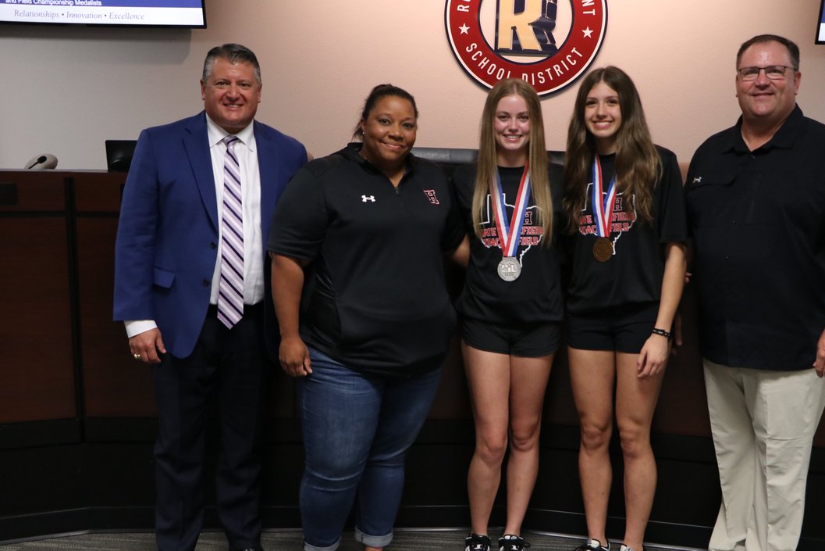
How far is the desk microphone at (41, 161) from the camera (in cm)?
284.6
